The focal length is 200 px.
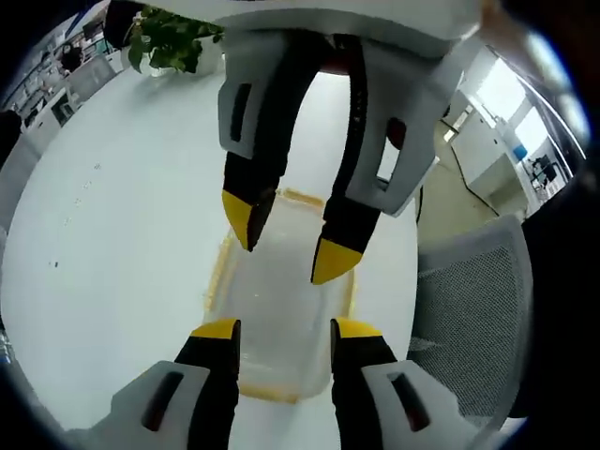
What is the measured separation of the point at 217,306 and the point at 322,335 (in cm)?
12.2

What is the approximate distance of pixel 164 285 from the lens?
0.633 feet

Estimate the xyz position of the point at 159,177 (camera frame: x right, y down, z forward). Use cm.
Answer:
(-20.8, -7.6, 24.8)

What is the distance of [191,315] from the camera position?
186 millimetres

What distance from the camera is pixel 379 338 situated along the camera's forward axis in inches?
2.98

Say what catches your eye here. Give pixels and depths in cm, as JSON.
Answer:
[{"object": "container", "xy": [281, 318], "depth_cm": 20.2}]

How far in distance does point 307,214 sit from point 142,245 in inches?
8.92

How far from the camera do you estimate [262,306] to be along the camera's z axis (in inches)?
8.06

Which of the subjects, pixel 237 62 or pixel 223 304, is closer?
pixel 237 62

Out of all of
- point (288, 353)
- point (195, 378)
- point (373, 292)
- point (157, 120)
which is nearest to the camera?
point (195, 378)

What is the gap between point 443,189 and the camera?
1551 mm

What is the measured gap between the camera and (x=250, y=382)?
0.166 m

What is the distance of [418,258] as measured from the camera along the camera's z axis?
27.4 centimetres

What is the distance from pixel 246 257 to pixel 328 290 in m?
0.104

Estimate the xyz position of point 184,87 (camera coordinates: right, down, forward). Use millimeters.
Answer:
(-287, -363, 361)

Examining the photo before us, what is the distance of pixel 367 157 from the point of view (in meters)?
0.060

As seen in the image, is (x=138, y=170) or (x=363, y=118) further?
(x=138, y=170)

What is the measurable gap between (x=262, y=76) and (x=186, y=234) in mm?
214
